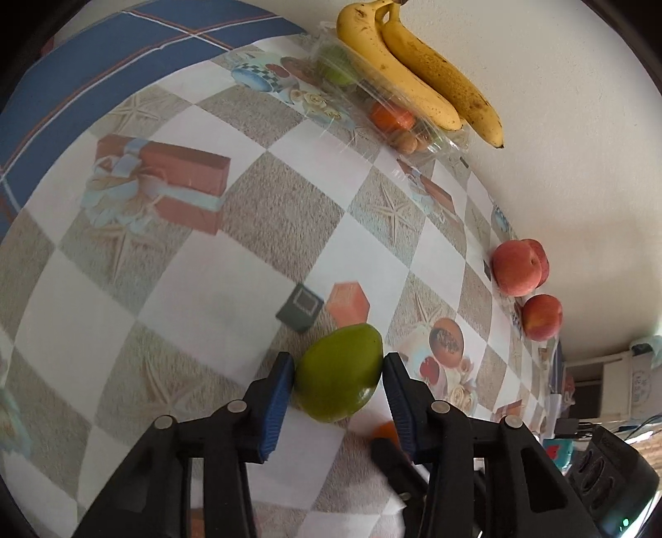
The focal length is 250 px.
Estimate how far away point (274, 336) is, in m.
0.125
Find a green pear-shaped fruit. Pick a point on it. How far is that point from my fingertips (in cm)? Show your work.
Where the fingertips would meet: pixel (334, 357), depth ≈ 13.1 cm
Green pear-shaped fruit: pixel (336, 376), depth ≈ 9.8 cm
Ahead = object depth - fingertip depth = 9.8 - 13.1 = -3.3 cm
Right of the fingertips ≈ 0.1 cm
Down from the fingertips ≈ -0.1 cm
Distance = √(ahead² + right² + down²) = √((-3.3)² + 0.1² + (-0.1)²) = 3.3 cm
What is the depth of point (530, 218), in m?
0.326
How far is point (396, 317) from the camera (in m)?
0.169
